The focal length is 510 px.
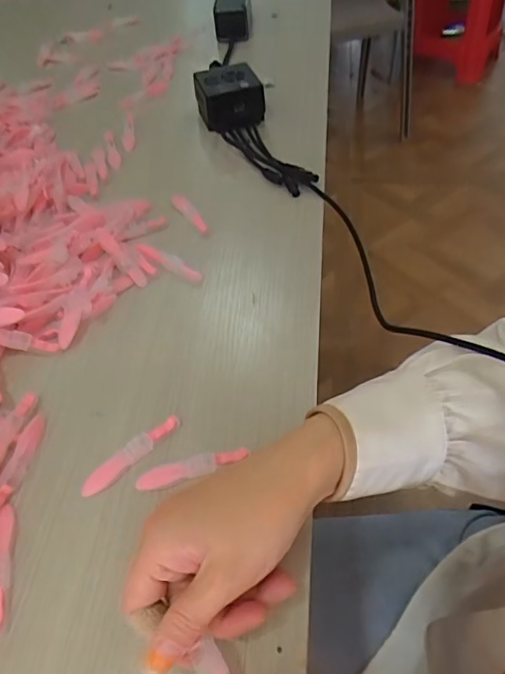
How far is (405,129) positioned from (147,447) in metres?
1.972

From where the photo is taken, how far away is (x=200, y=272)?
473 mm

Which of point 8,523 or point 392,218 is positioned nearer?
point 8,523

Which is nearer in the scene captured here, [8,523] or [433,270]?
[8,523]

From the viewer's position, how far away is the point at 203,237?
1.676ft

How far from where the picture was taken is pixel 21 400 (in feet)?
1.296

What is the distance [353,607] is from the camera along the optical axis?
45.7cm

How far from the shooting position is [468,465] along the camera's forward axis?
320mm

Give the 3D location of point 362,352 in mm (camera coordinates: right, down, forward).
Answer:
(293, 41, 1345)

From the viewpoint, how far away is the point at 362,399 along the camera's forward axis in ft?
0.982

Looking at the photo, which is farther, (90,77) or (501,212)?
(501,212)

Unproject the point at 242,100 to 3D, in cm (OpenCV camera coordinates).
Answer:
(-1.2, -28.7, 61.4)

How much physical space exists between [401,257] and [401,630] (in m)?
1.150

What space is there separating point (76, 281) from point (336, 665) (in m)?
0.409

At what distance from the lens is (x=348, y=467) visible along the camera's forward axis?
0.924 feet

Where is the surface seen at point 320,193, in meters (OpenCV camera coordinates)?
(0.073, -0.153, 0.541)

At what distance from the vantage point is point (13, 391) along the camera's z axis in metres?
0.403

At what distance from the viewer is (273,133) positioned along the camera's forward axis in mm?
645

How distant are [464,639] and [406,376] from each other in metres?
0.177

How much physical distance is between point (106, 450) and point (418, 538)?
303 millimetres

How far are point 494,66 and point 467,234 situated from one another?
3.600 ft

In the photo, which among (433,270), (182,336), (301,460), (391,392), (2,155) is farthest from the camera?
(433,270)

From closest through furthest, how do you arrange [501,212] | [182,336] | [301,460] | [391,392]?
[301,460] < [391,392] < [182,336] < [501,212]
